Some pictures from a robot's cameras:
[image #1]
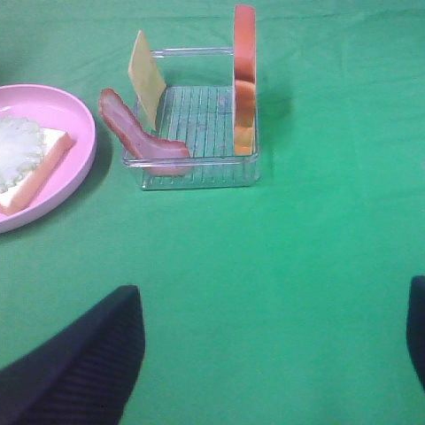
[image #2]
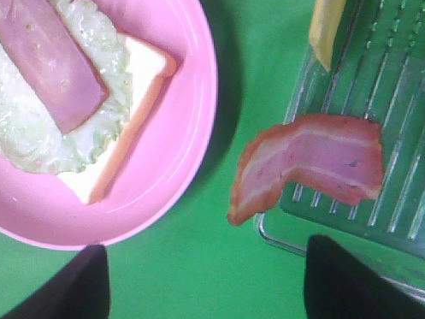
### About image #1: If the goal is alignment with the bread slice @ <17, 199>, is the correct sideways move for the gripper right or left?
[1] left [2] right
[1] left

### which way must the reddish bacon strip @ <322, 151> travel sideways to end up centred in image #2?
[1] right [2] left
[2] left

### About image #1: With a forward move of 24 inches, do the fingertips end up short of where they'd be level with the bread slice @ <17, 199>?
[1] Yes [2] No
[2] No

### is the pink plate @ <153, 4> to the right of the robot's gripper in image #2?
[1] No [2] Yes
[1] No

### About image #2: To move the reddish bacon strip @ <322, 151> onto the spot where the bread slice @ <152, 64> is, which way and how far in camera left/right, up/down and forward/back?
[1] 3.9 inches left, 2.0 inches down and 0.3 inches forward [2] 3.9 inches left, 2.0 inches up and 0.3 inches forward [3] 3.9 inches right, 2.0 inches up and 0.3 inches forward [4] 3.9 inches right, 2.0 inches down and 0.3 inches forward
[2] 3.9 inches left, 2.0 inches up and 0.3 inches forward

